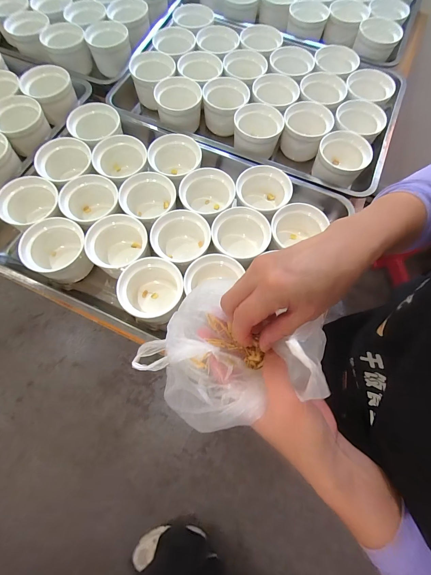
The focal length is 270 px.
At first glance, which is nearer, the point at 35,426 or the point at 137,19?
the point at 137,19

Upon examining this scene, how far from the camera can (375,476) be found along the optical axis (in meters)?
0.222

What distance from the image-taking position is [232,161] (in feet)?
1.732

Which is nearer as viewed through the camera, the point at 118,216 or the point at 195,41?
the point at 118,216

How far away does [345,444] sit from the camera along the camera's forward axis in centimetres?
23.5

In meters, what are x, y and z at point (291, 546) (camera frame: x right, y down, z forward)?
(0.266, 0.908, 0.944)

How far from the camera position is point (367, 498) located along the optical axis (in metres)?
0.207

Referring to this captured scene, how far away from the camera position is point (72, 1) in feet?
2.147

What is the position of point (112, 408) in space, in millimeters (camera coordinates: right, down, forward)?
(-411, 483, 1073)

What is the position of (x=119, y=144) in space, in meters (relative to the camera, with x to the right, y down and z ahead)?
(-0.181, -0.270, 0.506)

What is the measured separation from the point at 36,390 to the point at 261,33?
1.347 metres

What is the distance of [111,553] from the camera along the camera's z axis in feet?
2.942

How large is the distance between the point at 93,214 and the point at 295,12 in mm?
706

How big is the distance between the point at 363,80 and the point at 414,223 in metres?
0.545

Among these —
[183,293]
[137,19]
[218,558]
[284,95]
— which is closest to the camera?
[183,293]

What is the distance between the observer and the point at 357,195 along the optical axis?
0.505m

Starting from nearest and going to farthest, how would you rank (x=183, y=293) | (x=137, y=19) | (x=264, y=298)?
(x=264, y=298), (x=183, y=293), (x=137, y=19)

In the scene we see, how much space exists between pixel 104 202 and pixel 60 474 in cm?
99.1

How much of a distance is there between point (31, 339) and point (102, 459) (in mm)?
587

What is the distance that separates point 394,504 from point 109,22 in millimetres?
967

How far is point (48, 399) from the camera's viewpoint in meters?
1.029

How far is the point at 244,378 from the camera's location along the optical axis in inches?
9.15

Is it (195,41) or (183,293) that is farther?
(195,41)
